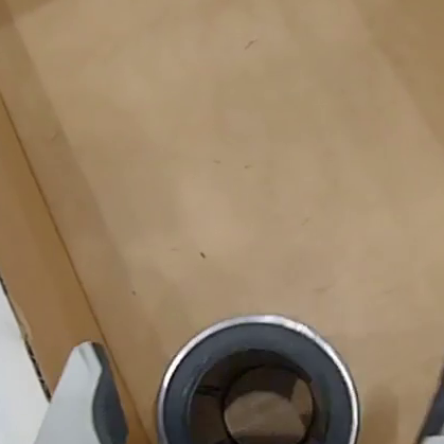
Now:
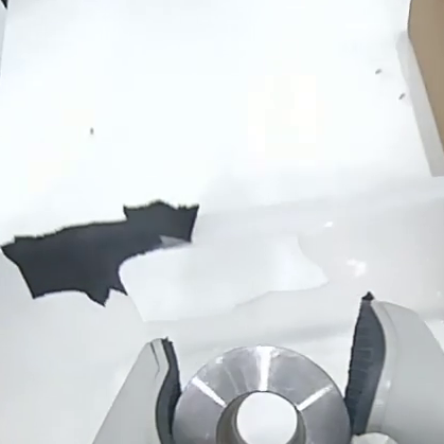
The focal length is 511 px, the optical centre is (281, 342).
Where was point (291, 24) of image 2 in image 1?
out of view
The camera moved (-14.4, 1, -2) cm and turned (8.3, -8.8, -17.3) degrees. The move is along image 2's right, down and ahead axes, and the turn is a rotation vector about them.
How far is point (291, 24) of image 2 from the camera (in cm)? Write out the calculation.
Match in image 1: out of view, so can't triangulate
Depth by eye ≈ 31.7 cm
